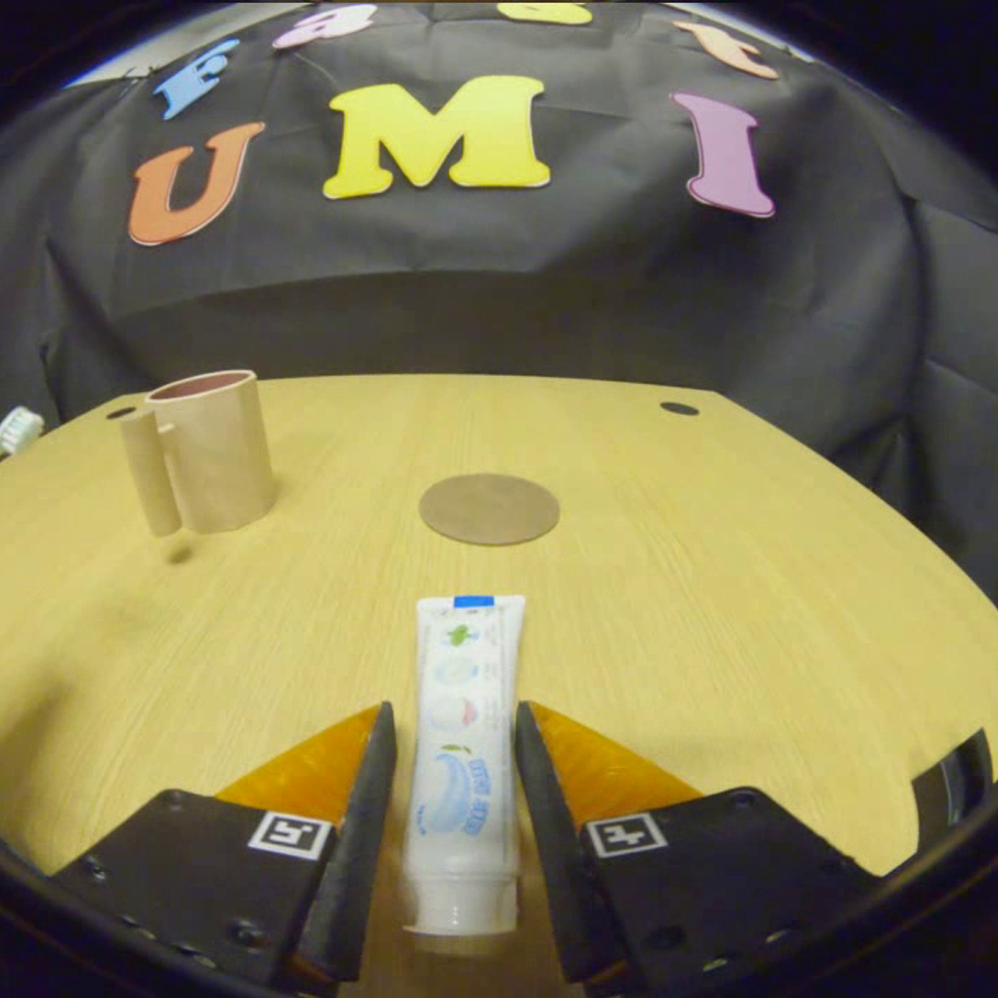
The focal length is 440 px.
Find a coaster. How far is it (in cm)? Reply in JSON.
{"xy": [488, 508], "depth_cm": 29.5}
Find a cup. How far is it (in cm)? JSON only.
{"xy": [211, 451], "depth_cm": 23.7}
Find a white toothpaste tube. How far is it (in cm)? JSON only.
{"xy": [466, 666], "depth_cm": 16.3}
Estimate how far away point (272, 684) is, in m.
0.162
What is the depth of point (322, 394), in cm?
56.3
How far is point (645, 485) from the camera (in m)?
0.330
